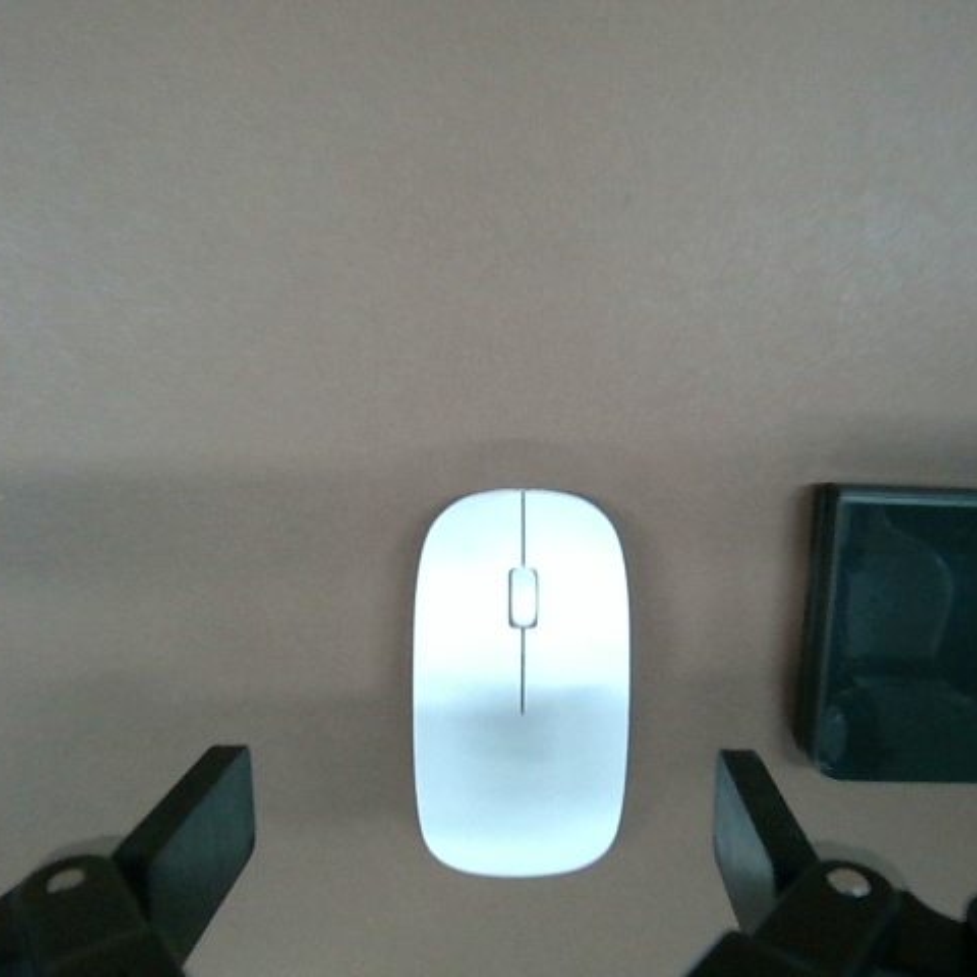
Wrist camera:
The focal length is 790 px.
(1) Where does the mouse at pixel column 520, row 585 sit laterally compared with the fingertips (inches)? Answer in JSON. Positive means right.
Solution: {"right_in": 0.3}
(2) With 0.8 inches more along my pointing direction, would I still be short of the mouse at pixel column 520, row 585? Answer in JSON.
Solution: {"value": true}
